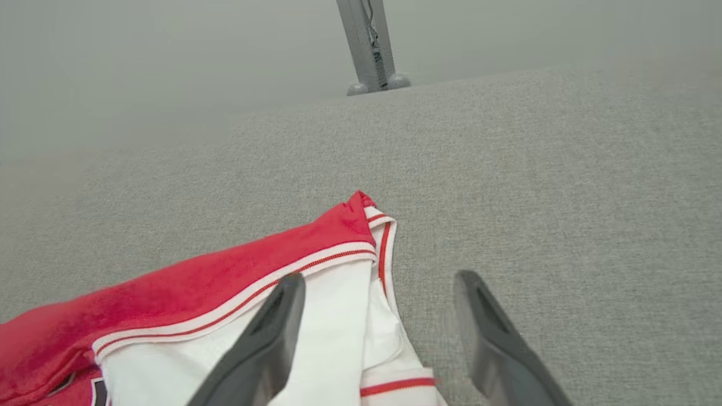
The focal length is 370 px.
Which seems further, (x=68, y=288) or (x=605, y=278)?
(x=68, y=288)

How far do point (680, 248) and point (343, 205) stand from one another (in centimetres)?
19.9

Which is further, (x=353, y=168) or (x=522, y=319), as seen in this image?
(x=353, y=168)

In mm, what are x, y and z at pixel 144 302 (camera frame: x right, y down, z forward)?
(-128, 59, 217)

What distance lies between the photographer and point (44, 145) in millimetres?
878

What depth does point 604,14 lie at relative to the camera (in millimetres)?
564

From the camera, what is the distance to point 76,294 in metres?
0.27

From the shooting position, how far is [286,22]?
0.64 meters

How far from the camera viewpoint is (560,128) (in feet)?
0.94

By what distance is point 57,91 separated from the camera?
2.564 feet

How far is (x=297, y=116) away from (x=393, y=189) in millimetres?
179

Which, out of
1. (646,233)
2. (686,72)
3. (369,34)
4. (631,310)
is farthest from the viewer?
(369,34)

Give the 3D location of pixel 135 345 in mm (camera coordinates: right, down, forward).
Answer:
(-123, 78, 197)

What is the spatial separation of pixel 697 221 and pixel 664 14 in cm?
51.4

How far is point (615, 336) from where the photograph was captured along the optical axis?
16.6 cm

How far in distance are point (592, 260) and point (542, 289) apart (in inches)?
1.37

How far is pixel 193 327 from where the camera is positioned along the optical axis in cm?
20.3

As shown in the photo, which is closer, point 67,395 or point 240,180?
point 67,395

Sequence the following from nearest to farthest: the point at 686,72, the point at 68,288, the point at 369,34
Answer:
the point at 68,288
the point at 686,72
the point at 369,34

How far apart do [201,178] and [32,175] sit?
29.0cm

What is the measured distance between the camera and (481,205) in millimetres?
243

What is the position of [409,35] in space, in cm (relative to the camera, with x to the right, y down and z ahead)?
(7.9, -27.0, 63.8)

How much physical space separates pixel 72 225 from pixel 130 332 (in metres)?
0.20
